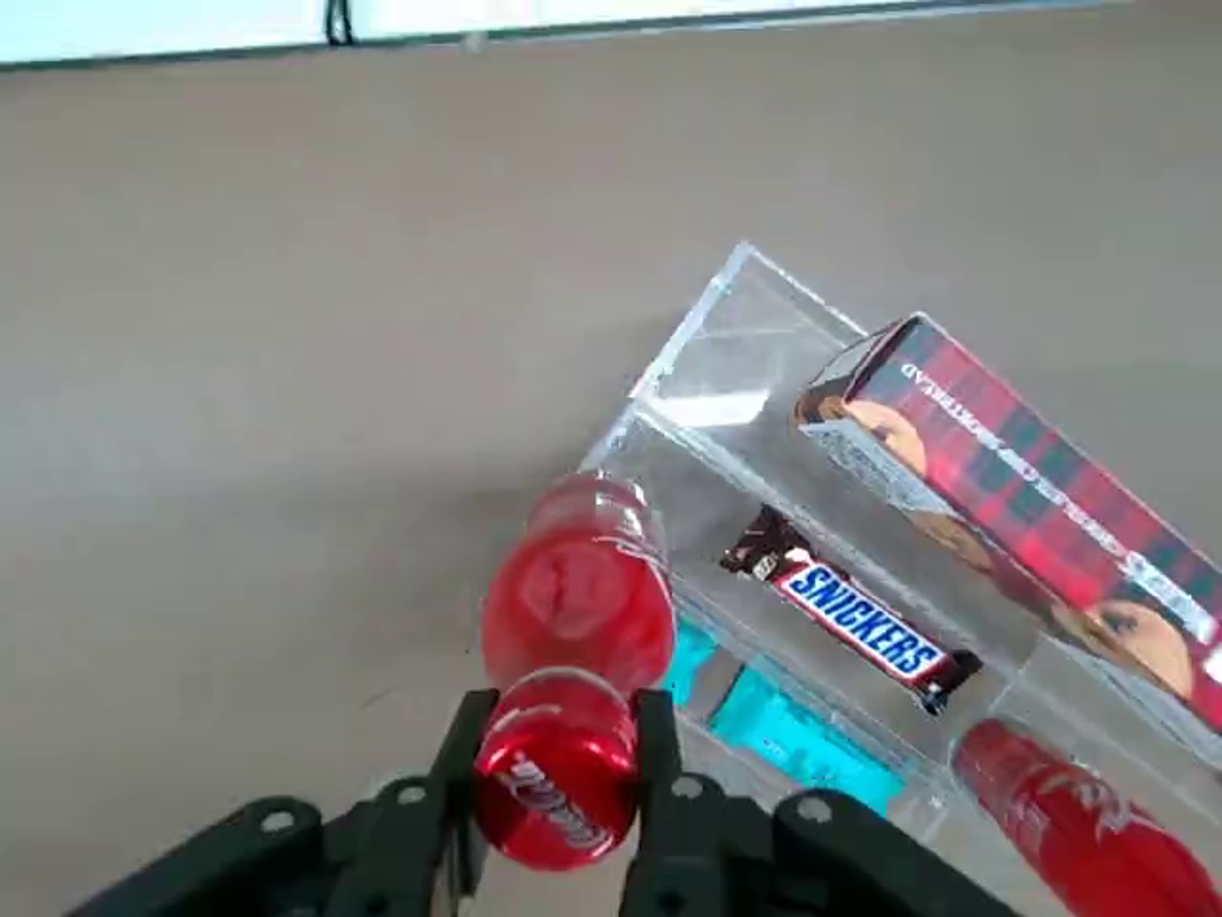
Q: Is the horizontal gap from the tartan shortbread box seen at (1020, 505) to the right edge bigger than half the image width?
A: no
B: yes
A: A
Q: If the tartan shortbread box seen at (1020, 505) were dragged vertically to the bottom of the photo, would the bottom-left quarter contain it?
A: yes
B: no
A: B
